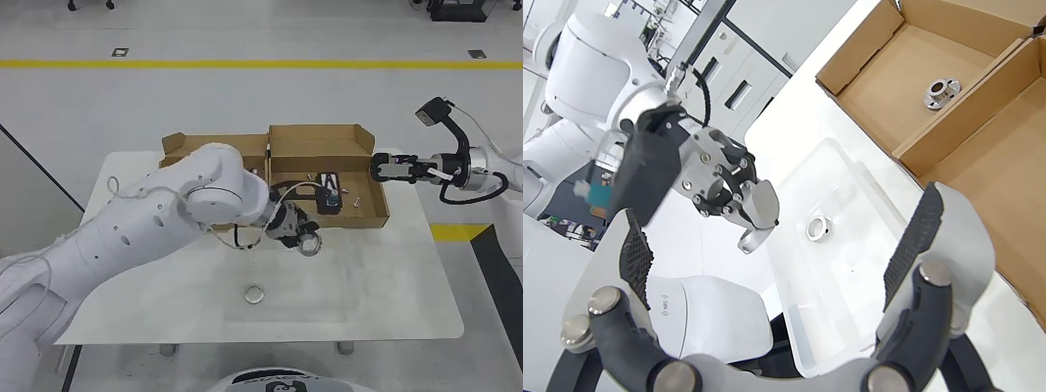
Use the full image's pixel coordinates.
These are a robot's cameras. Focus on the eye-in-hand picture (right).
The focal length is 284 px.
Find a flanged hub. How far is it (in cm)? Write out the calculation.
Location: (941, 92)
Edges: (925, 106), (954, 80)
Apparent size = √((954 − 925)² + (106 − 80)²) = 39 px
True size ≈ 5.9 cm
Distance = focal length × true size ÷ apparent size = 284 × 5.9 ÷ 39 = 43.0 cm
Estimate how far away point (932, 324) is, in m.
0.06
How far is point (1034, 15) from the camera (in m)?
0.32
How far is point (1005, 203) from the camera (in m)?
0.32
